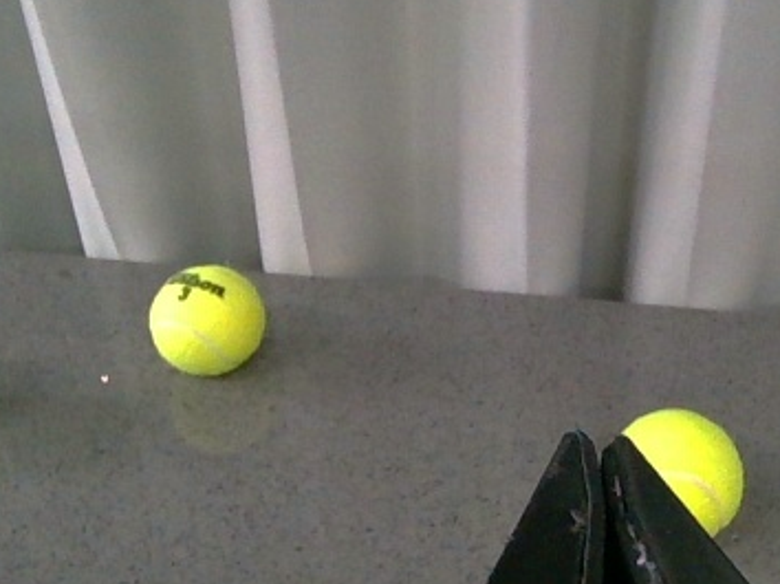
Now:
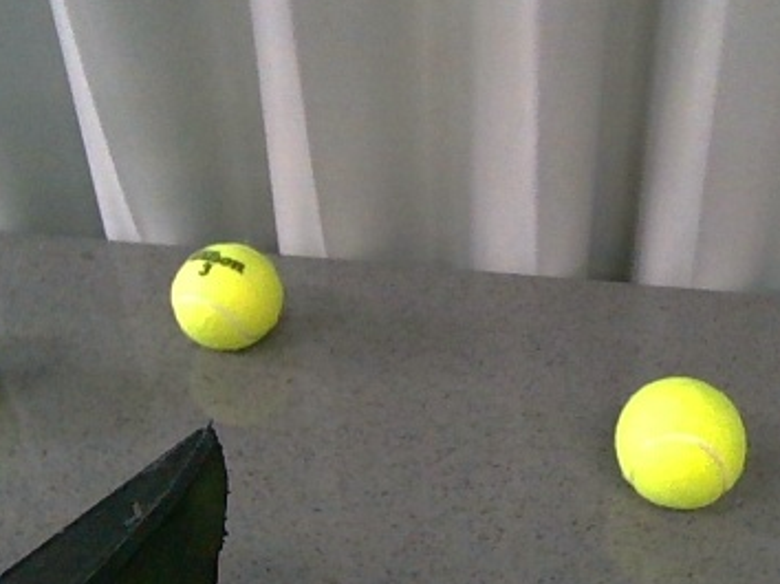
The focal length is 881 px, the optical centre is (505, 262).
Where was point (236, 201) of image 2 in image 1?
[218, 216]
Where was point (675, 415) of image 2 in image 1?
[670, 450]
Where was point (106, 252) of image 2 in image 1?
[84, 270]
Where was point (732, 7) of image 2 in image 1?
[729, 22]
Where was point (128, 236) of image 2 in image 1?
[107, 253]
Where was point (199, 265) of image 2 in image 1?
[178, 289]
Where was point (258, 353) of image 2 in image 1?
[239, 378]
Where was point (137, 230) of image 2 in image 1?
[116, 246]
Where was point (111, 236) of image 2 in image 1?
[89, 253]
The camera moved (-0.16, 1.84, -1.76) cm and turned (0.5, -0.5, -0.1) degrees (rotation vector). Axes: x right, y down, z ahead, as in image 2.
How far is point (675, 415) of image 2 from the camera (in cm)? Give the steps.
Match in image 1: (670, 450)
Lens distortion: small
Without the rotation = (670, 450) rotated by (-0.5, 0.5, 0.1) degrees = (678, 459)
Parallax in y = 459 − 415 = 44 px
Pixels from centre = 459 − 262 = 197 px
Depth = (focal length × move down − pixels from centre × move ahead) / parallax = (881 × 1.84 − 197 × (-1.76)) / 44 = (1621.04 − (-346.72)) / 44 = 1967.76 / 44 = 44.7 cm
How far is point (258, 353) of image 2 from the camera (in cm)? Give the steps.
Match in image 1: (239, 378)
Lens distortion: small
Without the rotation = (239, 378) rotated by (-0.5, 0.5, 0.1) degrees = (247, 385)
Parallax in y = 385 − 353 = 32 px
Pixels from centre = 385 − 262 = 123 px
Depth = (focal length × move down − pixels from centre × move ahead) / parallax = (881 × 1.84 − 123 × (-1.76)) / 32 = (1621.04 − (-216.48)) / 32 = 1837.52 / 32 = 57.4 cm
